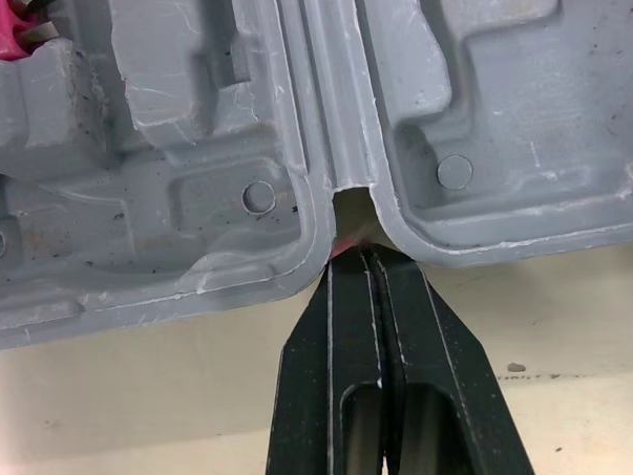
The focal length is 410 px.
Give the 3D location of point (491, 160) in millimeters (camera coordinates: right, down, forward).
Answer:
(42, -19, 98)

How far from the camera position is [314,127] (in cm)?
8.2

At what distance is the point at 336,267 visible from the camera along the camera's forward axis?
81 millimetres

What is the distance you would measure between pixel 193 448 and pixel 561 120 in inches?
5.34

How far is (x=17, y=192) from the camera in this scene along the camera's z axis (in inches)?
4.71

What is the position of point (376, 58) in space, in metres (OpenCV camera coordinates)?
(0.012, -0.037, 0.084)

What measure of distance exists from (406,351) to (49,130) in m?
0.098

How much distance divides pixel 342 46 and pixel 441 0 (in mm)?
32

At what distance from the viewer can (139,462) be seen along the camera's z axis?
0.417 ft

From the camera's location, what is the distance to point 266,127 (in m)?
0.099

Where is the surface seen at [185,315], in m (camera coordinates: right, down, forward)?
(-0.028, 0.017, 0.089)

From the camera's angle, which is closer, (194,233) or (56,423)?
(194,233)

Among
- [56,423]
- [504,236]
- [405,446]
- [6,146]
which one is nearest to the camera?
[405,446]

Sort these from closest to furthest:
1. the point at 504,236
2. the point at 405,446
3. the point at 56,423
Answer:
the point at 405,446
the point at 504,236
the point at 56,423

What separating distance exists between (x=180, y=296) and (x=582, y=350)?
4.06 inches

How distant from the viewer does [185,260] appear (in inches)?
4.31

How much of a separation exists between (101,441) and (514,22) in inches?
6.55

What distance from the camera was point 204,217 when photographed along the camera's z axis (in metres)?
0.110

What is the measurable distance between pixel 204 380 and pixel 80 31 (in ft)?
0.339

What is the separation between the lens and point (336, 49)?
8.3 cm

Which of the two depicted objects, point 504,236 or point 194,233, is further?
point 194,233

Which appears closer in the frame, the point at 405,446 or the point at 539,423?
the point at 405,446

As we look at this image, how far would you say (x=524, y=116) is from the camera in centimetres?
9.8
